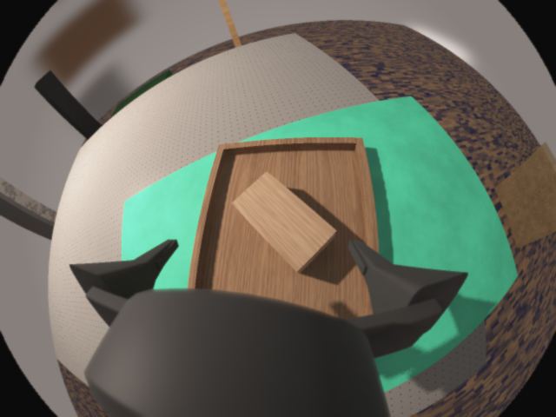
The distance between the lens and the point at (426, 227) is 13.6 centimeters.
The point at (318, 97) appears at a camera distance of 22.5 centimeters.
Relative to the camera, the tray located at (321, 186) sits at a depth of 16.8 centimeters.
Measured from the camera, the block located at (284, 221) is 13.5 centimeters away.
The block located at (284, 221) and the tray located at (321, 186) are 5.6 centimeters apart.
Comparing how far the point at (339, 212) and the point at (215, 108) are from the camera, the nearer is the point at (339, 212).
